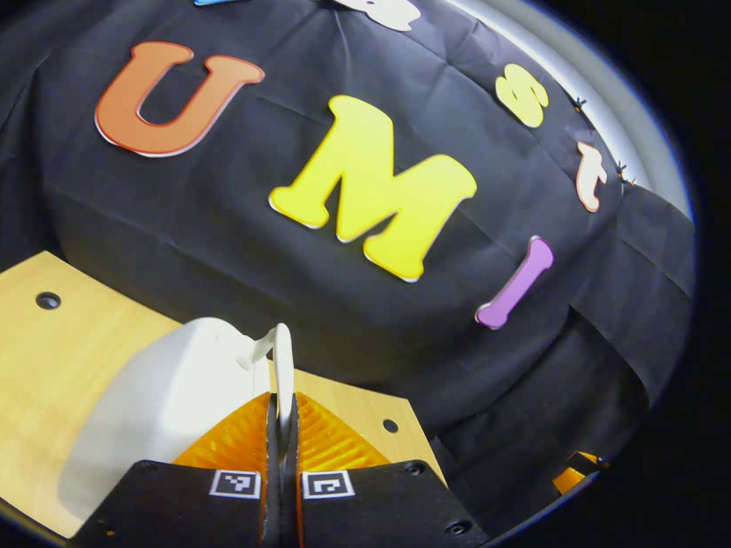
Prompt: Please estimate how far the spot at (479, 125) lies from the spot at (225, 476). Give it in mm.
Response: It's about 712 mm.

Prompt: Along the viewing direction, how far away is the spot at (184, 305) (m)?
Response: 0.473 m, roughly.

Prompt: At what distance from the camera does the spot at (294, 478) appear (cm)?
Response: The camera is 6.6 cm from the spot at (294, 478).

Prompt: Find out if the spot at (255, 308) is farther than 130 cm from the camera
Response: No.

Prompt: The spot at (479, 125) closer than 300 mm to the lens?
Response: No.

